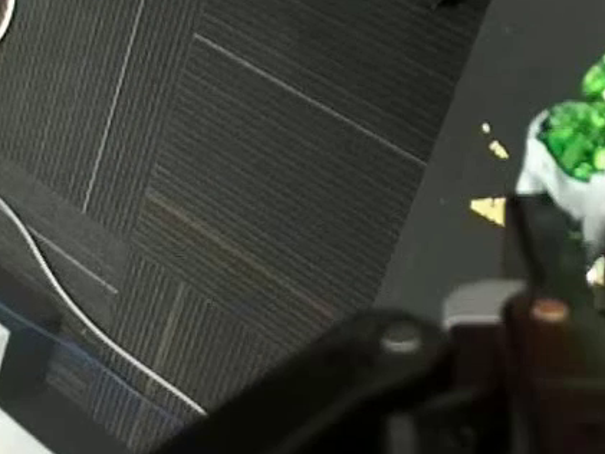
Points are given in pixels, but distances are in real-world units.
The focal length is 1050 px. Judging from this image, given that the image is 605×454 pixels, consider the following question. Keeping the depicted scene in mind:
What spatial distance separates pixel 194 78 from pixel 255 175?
6.57 inches

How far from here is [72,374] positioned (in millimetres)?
1749

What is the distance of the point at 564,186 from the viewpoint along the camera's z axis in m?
0.16

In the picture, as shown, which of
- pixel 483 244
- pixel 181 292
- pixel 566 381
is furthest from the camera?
pixel 181 292

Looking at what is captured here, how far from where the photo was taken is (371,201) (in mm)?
1375

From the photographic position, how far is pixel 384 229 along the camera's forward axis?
4.507 ft

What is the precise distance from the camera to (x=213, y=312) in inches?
61.94

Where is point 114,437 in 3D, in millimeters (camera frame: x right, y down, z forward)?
(-291, 327, 1713)

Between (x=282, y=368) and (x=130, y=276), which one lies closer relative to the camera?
(x=282, y=368)

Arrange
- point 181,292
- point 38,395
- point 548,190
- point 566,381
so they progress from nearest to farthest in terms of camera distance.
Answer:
1. point 566,381
2. point 548,190
3. point 181,292
4. point 38,395

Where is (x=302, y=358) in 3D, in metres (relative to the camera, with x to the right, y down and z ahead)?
(0.000, 0.014, 0.119)

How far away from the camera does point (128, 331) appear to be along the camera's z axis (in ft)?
5.50

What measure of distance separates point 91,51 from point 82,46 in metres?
0.02

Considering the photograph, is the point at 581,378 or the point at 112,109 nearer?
the point at 581,378

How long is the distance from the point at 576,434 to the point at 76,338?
1687mm

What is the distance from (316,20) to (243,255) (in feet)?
1.18

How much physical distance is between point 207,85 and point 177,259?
0.27 meters

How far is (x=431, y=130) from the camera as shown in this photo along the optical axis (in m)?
1.30

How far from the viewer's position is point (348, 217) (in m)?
1.40

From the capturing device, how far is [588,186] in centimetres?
16.2

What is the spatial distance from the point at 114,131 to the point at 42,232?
23.8 centimetres

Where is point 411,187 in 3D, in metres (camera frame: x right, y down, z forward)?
(0.140, -0.051, 1.334)

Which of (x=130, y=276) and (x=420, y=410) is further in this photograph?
(x=130, y=276)
